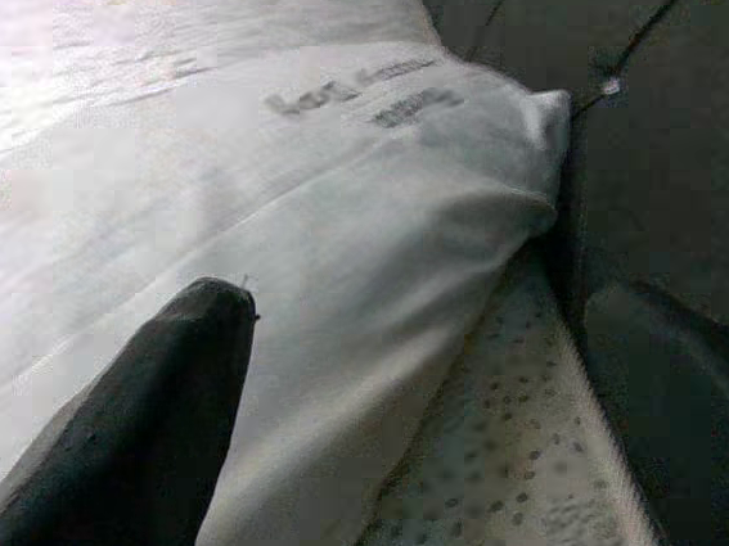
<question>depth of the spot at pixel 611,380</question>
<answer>about 9.6 centimetres</answer>
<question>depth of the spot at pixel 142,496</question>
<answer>about 6.4 centimetres</answer>
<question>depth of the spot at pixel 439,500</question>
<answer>about 30.3 centimetres</answer>
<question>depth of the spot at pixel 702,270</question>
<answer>about 25.9 centimetres</answer>
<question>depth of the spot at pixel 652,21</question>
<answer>about 30.7 centimetres</answer>
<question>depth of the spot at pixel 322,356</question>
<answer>about 21.0 centimetres</answer>
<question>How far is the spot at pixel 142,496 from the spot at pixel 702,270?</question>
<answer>about 27.9 centimetres</answer>
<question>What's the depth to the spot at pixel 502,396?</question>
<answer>about 35.6 centimetres</answer>
